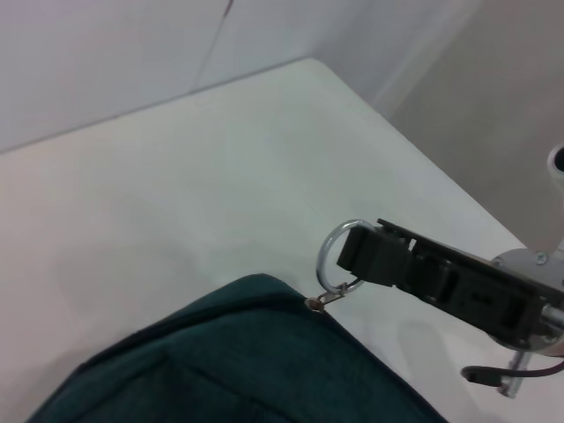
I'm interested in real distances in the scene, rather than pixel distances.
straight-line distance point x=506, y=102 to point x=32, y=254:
120 cm
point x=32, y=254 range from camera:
41 cm
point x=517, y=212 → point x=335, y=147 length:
94 cm
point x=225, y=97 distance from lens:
63 cm
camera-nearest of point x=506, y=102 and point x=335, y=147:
point x=335, y=147
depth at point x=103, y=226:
45 cm
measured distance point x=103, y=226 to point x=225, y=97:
24 cm
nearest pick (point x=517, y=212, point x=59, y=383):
point x=59, y=383
